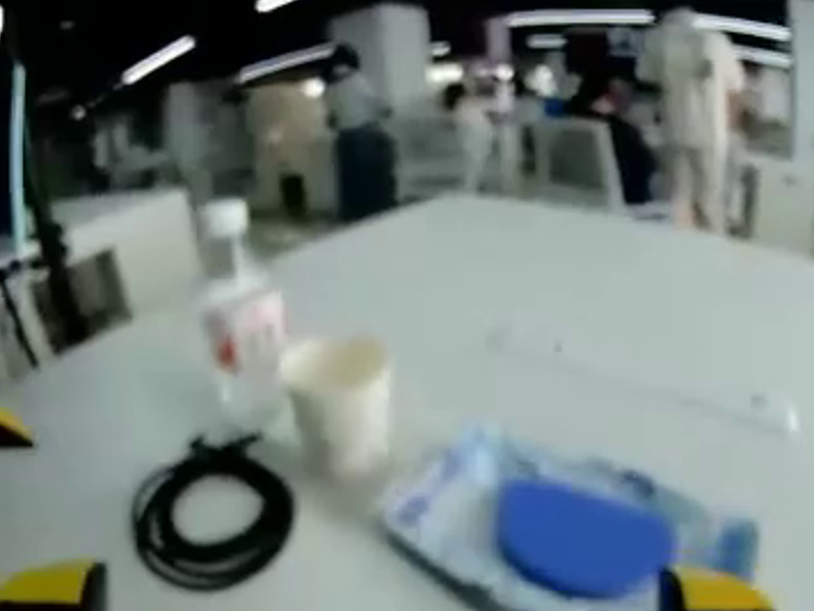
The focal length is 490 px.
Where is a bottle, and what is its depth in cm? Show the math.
Location: (243, 312)
Opposite edges: (202, 315), (282, 315)
Size in the image = 282 - 202 = 80 px
Actual size ≈ 5.6 cm
Distance from the camera = focal length × actual size / size in the image = 490 × 5.6 / 80 = 34.3 cm
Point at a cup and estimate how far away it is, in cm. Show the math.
Location: (355, 362)
Opposite edges: (336, 339), (336, 477)
Size in the image = 477 - 339 = 138 px
Actual size ≈ 9.1 cm
Distance from the camera = focal length × actual size / size in the image = 490 × 9.1 / 138 = 32.3 cm
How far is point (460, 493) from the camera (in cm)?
28.4
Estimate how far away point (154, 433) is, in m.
0.387
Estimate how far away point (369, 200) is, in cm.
341.4
